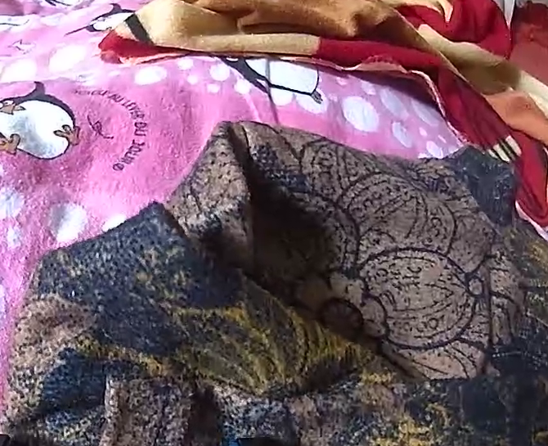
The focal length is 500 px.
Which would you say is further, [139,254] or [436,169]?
[436,169]

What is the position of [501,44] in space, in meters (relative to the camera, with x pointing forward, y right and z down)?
(0.296, 0.156, -0.121)

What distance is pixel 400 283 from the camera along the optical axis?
148 millimetres

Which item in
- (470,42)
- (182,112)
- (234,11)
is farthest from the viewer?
(470,42)

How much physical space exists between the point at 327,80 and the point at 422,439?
0.551 ft

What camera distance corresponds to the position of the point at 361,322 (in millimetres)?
143

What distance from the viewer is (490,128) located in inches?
11.01

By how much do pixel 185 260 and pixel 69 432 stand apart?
0.04m

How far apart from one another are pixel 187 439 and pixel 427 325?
0.08m

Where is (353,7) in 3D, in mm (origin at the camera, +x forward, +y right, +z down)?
(237, 46, -108)

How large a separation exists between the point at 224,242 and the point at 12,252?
0.06m

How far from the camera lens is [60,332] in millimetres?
96

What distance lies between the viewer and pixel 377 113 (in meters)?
0.23

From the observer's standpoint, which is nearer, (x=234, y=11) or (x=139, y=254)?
(x=139, y=254)

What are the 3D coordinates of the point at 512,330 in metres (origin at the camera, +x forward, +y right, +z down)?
(0.159, 0.085, 0.031)

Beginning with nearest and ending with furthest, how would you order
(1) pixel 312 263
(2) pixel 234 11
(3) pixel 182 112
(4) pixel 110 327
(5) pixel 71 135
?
(4) pixel 110 327, (1) pixel 312 263, (5) pixel 71 135, (3) pixel 182 112, (2) pixel 234 11

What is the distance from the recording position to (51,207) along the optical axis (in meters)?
0.14

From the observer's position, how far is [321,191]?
0.14m

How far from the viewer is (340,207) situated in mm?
142

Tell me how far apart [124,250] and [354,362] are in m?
0.06

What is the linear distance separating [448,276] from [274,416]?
7.7 centimetres

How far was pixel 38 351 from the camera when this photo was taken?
0.312ft

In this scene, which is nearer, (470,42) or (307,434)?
(307,434)
